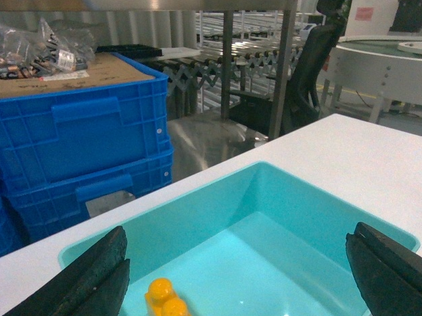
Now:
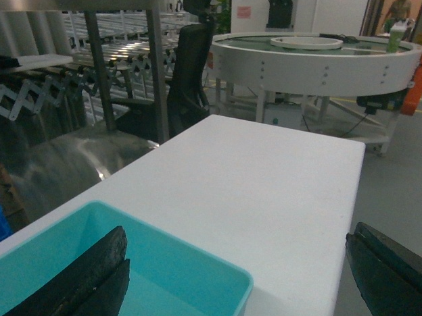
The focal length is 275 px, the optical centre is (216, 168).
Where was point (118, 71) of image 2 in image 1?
[236, 66]
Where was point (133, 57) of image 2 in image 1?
[251, 54]
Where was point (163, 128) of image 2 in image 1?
[276, 122]
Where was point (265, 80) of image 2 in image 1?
[387, 87]
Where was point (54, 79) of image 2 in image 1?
[186, 68]
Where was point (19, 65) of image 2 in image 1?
[161, 54]
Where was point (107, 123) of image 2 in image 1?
[222, 112]
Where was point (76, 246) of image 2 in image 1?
[241, 196]
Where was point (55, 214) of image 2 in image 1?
[207, 173]
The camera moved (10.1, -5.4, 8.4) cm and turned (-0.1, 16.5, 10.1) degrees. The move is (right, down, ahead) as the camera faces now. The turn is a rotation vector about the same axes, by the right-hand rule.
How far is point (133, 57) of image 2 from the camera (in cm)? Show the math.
Match in image 1: (251, 54)
Lens distortion: small
With the camera's turn undone = (251, 54) rotated by (0.1, -16.5, -10.1) degrees = (151, 54)
Disparity in x = 151 - 133 = 18 px
Pixels from centre = 151 - 216 = -65 px
Depth = (focal length * move right - pixels from centre * move ahead) / disparity = (275 * 10.1 - (-65) * 8.4) / 18 = (2777.5 - (-546)) / 18 = 3323.5 / 18 = 184.6 cm
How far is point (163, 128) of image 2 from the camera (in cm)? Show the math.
Match in image 1: (276, 122)
Lens distortion: small
With the camera's turn undone = (276, 122) rotated by (0.1, -16.5, -10.1) degrees = (187, 120)
Disparity in x = 187 - 163 = 24 px
Pixels from centre = 187 - 216 = -29 px
Depth = (focal length * move right - pixels from centre * move ahead) / disparity = (275 * 10.1 - (-29) * 8.4) / 24 = (2777.5 - (-243.6)) / 24 = 3021.1 / 24 = 125.9 cm
